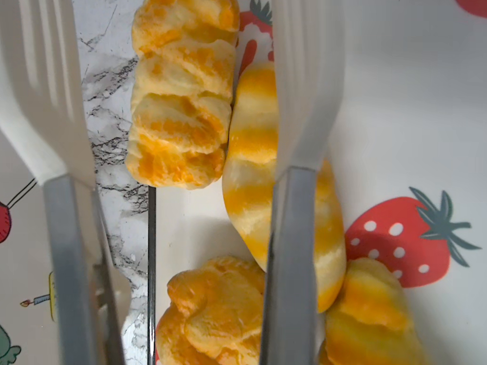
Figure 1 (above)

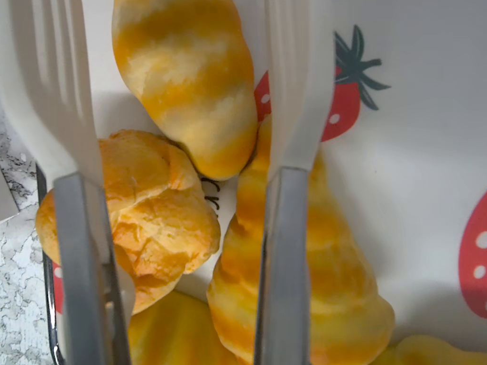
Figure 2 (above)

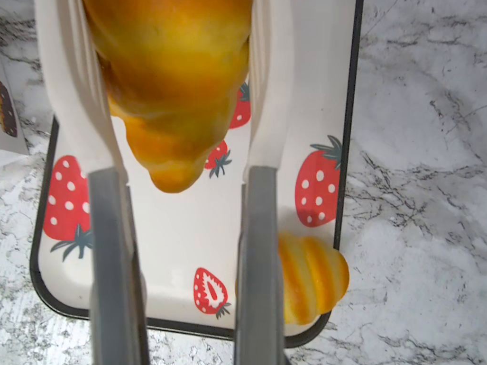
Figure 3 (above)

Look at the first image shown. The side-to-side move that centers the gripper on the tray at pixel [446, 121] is 5in right.
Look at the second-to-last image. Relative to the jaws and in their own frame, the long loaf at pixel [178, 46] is 0in left, 3in up and 3in forward.
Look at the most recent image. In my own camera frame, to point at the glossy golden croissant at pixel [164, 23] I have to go up.
